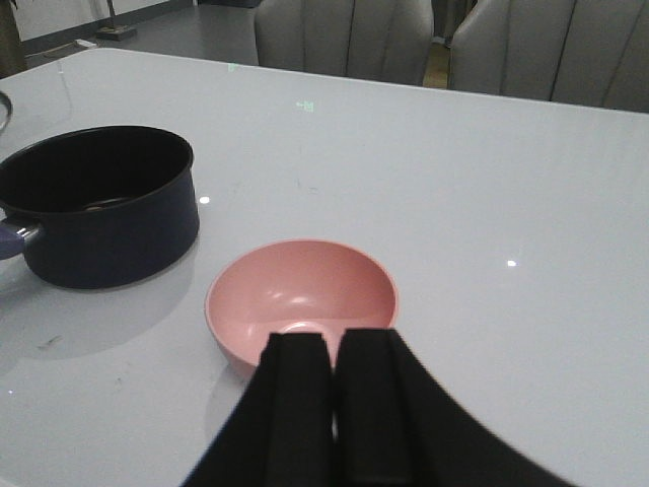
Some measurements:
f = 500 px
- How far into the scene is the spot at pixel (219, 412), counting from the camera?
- About 34.2 cm.
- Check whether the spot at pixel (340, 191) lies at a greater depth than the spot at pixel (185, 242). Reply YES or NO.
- YES.
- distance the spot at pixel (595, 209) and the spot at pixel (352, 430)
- About 54.9 cm.
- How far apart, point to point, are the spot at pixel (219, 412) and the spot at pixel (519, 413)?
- About 20.3 cm.
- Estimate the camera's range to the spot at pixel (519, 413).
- About 33.9 cm.
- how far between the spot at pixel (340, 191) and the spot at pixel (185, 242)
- About 19.5 cm.
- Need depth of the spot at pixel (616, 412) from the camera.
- About 33.8 cm.
